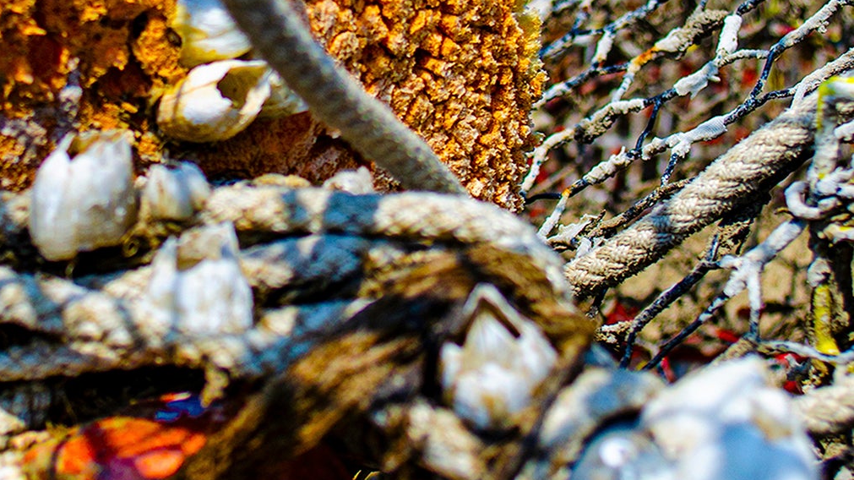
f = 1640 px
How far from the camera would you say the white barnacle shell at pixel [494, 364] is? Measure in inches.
Maybe 9.6 inches.
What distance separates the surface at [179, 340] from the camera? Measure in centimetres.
I'd say 27.0 centimetres.
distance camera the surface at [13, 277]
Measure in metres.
Approximately 0.274 metres.
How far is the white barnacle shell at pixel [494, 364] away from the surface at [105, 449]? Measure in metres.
Just about 0.068 metres.
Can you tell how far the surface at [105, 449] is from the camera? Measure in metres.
Close to 0.270 metres.
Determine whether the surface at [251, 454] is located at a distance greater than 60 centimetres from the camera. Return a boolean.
false
